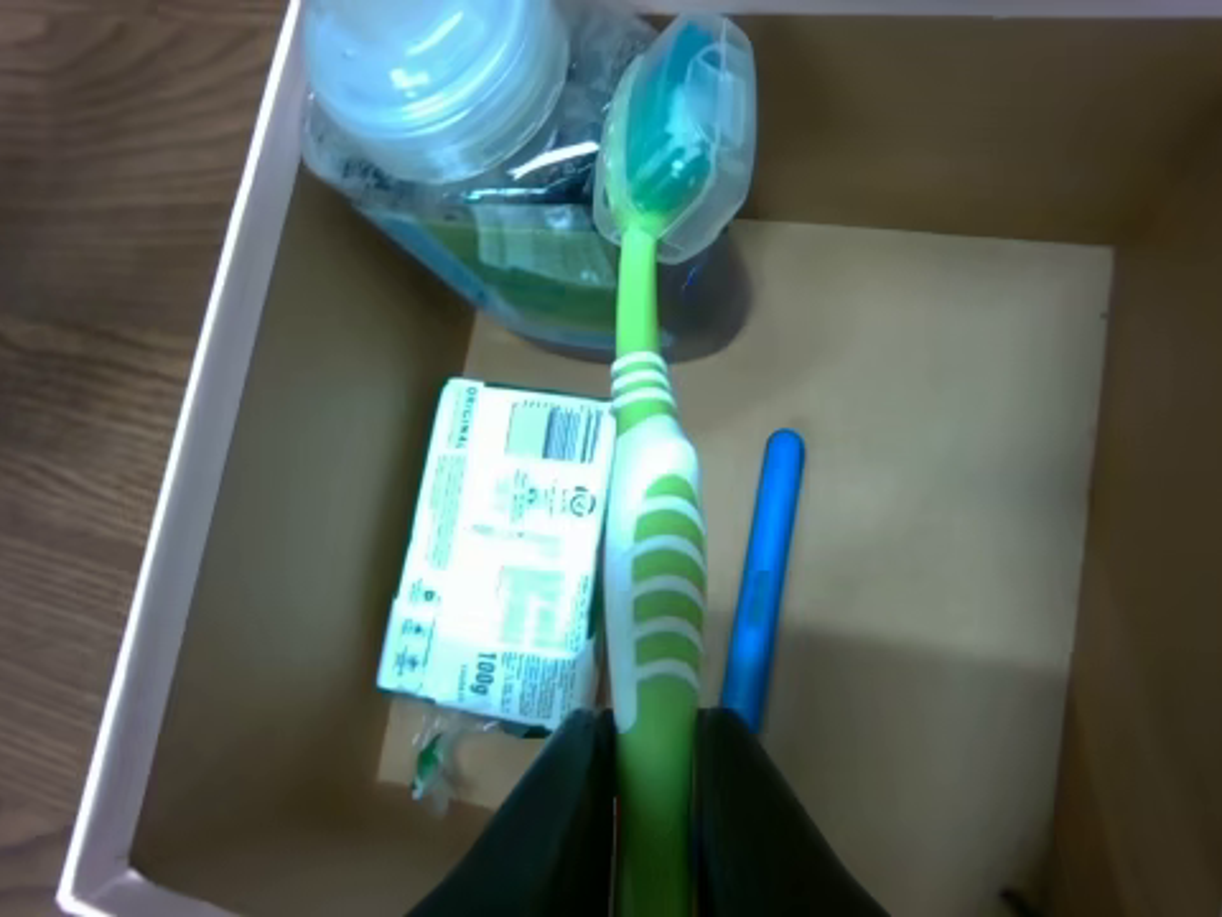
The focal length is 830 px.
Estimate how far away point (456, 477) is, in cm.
22.1
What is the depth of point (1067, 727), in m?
0.20
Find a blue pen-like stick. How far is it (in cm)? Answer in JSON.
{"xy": [744, 686], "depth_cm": 21.5}
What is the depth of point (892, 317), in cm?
23.1
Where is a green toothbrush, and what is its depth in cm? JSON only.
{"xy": [678, 138], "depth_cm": 13.2}
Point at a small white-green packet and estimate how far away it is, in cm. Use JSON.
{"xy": [490, 627], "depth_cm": 21.2}
